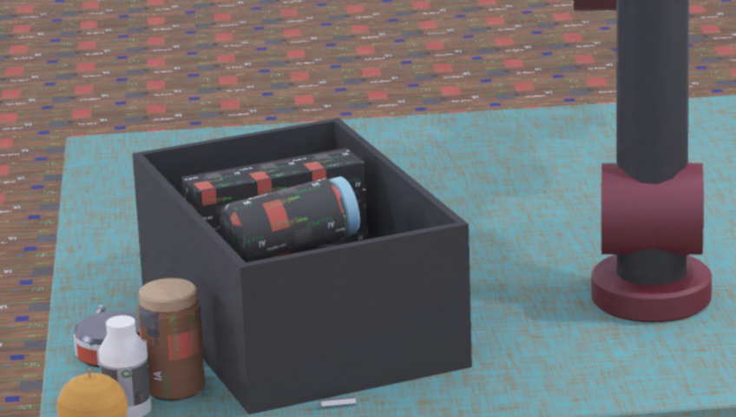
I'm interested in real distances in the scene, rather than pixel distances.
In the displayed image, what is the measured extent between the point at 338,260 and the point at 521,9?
140.32 inches

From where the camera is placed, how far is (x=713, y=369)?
2.67m

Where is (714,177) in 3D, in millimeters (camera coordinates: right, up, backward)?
(452, 40, -3199)

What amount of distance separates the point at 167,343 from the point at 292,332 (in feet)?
0.45

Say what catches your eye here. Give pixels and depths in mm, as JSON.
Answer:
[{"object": "bottle", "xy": [127, 363], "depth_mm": 2585}]

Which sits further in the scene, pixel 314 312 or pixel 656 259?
pixel 656 259

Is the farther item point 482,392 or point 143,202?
point 143,202

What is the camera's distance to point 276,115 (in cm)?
541.8

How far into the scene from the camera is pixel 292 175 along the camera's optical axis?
2793 millimetres

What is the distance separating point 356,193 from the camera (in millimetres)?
2831

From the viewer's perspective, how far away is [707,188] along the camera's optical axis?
316.3cm

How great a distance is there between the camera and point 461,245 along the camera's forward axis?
263.9 centimetres

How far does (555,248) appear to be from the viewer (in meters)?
3.00

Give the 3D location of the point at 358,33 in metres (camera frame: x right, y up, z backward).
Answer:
(-0.022, 0.424, -5.950)

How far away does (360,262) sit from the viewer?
8.526ft

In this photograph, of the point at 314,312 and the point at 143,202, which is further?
the point at 143,202

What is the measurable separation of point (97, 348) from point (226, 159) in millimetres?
318

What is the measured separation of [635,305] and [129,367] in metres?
0.59
